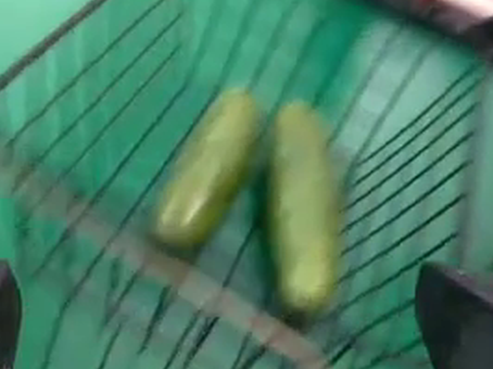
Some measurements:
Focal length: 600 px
Is the breadth of the cucumber at (206, 182) smaller than 2.4 cm?
(a) Yes
(b) No
b
What depth does the camera see the cucumber at (206, 182) at?
(a) 67.4 cm
(b) 122.0 cm
(c) 37.2 cm
(d) 20.6 cm
c
